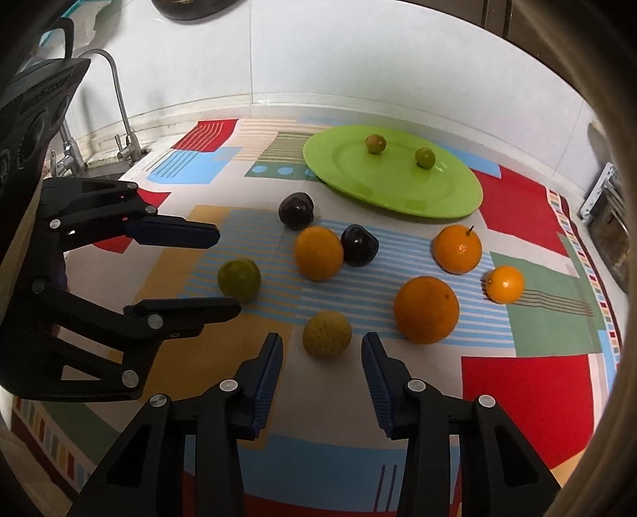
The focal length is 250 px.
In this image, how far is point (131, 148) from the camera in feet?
0.974

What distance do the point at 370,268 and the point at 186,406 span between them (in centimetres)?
14.7

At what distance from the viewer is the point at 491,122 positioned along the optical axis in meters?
0.273

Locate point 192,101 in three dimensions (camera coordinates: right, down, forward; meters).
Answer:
(-0.239, -0.317, 0.320)

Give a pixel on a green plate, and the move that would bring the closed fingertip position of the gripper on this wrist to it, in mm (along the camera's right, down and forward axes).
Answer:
(450, 195), offset (138, -122, 102)

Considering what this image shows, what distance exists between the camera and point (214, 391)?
0.069 metres

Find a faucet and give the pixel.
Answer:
(119, 103)

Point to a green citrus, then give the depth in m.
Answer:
(239,279), 0.140 m

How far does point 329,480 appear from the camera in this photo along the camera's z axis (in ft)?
0.300

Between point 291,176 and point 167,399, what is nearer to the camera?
point 167,399

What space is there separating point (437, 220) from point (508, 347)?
13.6 centimetres

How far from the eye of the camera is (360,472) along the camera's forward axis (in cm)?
9.5

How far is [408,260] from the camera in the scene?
18.4 centimetres

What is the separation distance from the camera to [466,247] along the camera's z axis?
15.7 centimetres

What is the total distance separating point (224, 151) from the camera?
28.9cm

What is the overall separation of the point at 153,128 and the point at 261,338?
50.2cm

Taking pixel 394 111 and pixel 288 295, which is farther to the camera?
pixel 394 111

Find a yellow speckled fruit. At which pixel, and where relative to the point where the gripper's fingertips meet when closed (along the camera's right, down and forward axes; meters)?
(327, 333), offset (0.001, -0.006, -0.007)

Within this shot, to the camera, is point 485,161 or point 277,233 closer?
point 277,233

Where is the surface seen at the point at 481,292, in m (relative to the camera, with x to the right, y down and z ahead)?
(0.130, 0.015, 0.169)

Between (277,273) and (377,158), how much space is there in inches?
8.19
